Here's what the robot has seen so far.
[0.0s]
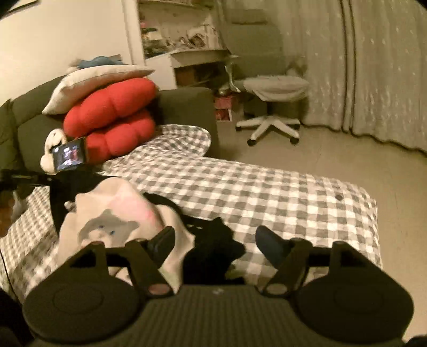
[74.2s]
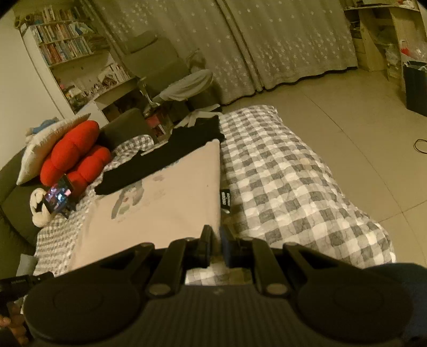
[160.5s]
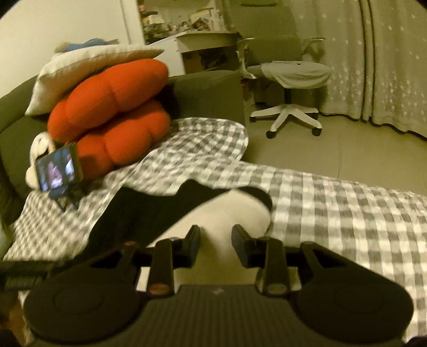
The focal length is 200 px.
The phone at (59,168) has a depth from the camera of 32.2 cm.
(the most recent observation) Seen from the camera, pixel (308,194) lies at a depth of 27.2 cm.
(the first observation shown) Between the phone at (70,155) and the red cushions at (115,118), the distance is 19.6 cm.
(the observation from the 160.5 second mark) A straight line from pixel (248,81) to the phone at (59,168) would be 172.1 cm long.
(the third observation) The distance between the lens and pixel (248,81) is 164.8 cm.
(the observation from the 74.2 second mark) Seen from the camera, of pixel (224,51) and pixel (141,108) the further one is pixel (141,108).
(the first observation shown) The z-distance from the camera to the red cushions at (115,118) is 58.0 cm.
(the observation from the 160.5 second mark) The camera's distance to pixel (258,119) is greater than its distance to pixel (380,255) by 136.4 cm.
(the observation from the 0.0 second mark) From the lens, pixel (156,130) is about 78.4 cm away.
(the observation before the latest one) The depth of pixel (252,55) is 160.8 cm.
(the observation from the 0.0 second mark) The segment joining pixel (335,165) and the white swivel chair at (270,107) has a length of 71.7 cm.
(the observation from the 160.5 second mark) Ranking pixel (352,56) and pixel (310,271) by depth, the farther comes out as pixel (352,56).
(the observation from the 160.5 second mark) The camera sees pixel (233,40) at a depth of 127.0 cm.
